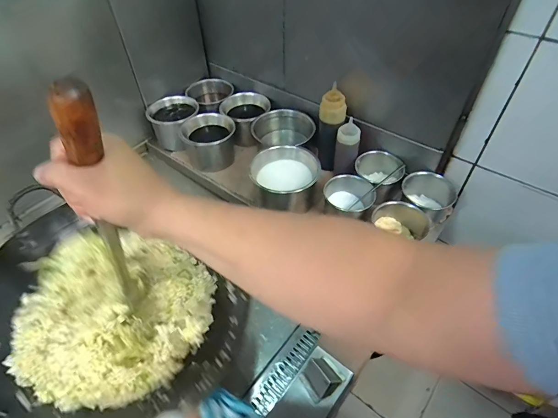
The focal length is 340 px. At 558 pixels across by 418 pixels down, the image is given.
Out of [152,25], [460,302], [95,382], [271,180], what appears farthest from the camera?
[152,25]

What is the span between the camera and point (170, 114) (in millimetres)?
1011

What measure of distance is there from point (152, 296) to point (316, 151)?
0.614m

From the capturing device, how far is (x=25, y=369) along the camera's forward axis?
1.700ft

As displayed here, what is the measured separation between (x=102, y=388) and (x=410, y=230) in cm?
67.1

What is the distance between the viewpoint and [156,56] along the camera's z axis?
46.07 inches

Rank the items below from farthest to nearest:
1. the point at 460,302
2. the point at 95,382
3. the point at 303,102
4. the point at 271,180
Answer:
the point at 303,102 > the point at 271,180 > the point at 95,382 > the point at 460,302

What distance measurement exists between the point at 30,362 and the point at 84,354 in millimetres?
81

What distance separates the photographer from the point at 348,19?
2.501ft

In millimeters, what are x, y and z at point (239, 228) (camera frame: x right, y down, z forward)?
(-35, 17, 300)

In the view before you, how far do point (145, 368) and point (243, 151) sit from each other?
0.665 m

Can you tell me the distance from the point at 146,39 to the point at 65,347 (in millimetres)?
1000

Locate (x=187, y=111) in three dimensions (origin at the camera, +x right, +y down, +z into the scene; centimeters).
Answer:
(-28.7, -30.5, 105.9)

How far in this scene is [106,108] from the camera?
0.935m

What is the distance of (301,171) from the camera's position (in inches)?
33.22

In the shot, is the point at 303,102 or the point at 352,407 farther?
the point at 352,407

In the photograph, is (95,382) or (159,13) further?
(159,13)

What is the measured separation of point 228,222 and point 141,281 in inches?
13.64

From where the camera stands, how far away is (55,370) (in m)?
0.518

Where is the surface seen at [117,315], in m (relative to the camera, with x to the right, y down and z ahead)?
(-0.255, 0.168, 0.536)

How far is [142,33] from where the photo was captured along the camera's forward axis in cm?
112.7

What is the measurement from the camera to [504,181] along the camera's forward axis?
0.782 meters

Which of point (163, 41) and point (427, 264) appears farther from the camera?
point (163, 41)
